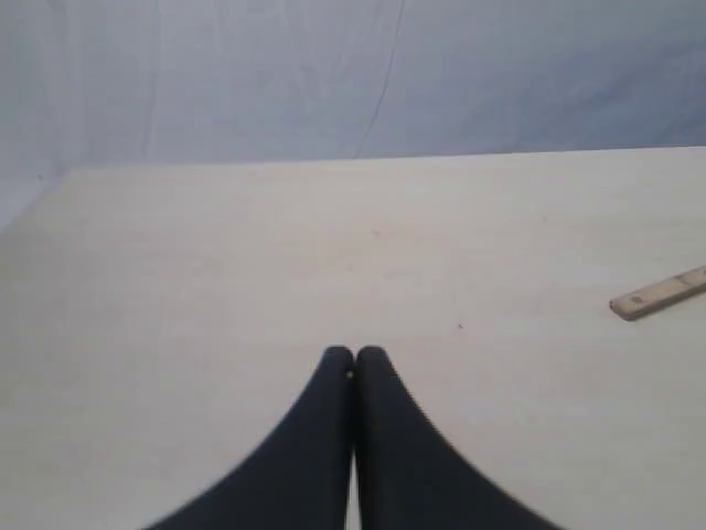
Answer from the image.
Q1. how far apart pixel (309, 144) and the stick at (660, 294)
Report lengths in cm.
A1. Best guess: 50.2 centimeters.

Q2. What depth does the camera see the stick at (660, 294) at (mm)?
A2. 420 millimeters.

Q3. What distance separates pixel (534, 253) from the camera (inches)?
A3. It's 19.0 inches away.

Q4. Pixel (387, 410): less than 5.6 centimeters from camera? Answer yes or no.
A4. No

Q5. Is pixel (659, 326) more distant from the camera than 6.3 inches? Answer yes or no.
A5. Yes

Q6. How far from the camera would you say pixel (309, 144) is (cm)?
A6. About 78.3 centimeters from the camera.

